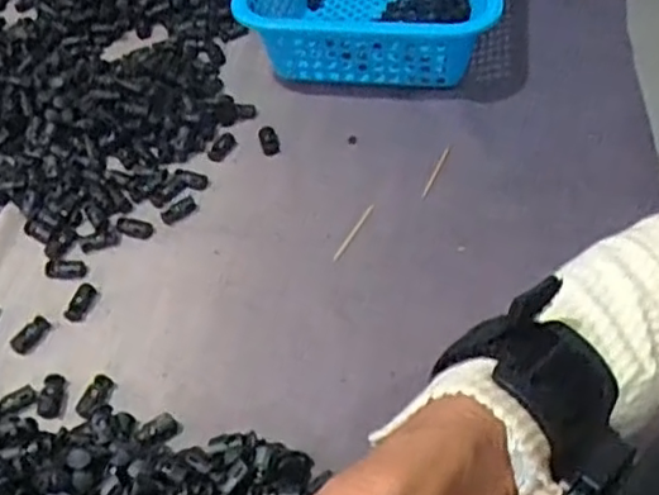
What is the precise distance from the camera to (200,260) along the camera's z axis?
1.895 ft

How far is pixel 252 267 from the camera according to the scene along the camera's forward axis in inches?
22.27

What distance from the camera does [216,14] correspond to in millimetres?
774

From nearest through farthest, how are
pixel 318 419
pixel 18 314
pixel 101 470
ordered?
1. pixel 101 470
2. pixel 318 419
3. pixel 18 314

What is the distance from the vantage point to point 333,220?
0.591 meters

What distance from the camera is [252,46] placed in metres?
0.727

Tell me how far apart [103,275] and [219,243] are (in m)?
0.085

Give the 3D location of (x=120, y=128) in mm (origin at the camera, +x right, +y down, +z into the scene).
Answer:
(-171, -97, 651)

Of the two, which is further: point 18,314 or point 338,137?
point 338,137

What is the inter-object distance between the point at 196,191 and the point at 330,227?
0.111m

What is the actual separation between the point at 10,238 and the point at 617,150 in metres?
0.478

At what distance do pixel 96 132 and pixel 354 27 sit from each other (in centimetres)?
22.9

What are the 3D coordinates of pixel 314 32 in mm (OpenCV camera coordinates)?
(-13, -177, 652)

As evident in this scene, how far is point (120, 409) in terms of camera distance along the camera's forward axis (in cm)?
49.4

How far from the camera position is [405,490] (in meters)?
0.210

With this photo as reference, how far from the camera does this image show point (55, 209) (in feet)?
2.008

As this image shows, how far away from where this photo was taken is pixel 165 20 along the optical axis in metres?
0.778

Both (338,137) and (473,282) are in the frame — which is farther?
(338,137)

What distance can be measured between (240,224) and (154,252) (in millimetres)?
66

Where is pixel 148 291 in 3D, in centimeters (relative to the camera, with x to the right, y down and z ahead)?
(-12.7, 3.1, 56.0)

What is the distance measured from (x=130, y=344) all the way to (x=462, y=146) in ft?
0.977

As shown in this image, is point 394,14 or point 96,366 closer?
point 96,366

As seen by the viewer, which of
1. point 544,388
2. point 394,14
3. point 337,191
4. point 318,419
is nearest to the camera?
point 544,388
